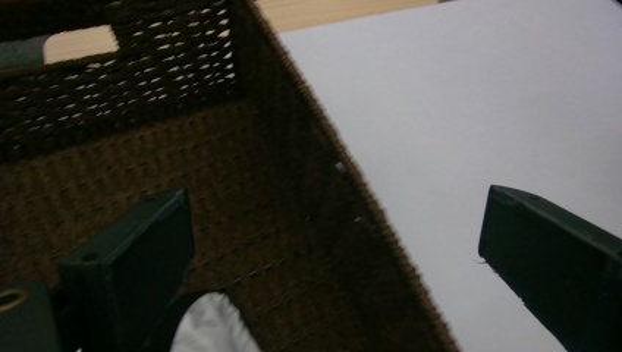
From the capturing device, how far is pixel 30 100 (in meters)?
0.24

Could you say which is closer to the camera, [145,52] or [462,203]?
[145,52]

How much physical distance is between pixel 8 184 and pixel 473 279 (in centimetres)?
38.7

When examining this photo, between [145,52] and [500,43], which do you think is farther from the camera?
[500,43]

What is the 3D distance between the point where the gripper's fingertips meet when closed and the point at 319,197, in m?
0.10

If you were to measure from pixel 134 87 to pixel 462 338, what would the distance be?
0.34 meters

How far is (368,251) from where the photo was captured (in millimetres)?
168

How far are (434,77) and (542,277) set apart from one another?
35.6 cm

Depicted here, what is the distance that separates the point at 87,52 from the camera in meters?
0.34

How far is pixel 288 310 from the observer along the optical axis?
0.23m

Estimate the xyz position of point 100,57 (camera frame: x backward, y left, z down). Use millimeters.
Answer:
(-243, 162, -91)

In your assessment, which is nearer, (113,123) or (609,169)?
(113,123)

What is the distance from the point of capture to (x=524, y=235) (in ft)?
0.26

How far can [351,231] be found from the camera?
18.0 centimetres

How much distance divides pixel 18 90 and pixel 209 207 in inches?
6.43

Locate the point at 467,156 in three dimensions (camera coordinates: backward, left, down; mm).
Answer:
(-333, -164, -21)

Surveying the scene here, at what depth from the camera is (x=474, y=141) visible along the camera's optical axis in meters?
0.34

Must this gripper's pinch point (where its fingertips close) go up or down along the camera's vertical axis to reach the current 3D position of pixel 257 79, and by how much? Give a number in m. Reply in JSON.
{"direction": "up", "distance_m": 0.086}

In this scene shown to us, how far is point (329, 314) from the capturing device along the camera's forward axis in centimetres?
22.9

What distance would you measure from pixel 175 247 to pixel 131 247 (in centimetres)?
1.8

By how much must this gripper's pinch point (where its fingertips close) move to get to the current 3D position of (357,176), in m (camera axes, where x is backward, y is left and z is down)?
(-0.042, -0.013, -0.007)

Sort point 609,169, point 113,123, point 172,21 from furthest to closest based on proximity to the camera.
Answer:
point 609,169 > point 113,123 > point 172,21

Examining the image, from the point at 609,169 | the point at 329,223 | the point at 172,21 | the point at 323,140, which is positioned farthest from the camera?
the point at 609,169

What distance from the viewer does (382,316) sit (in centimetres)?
18.3

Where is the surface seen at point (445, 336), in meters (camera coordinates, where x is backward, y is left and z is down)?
(-0.129, -0.055, 0.066)

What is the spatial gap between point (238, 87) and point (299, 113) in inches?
6.07

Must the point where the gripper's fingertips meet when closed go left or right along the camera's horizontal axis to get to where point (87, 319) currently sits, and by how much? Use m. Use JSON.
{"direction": "left", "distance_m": 0.051}
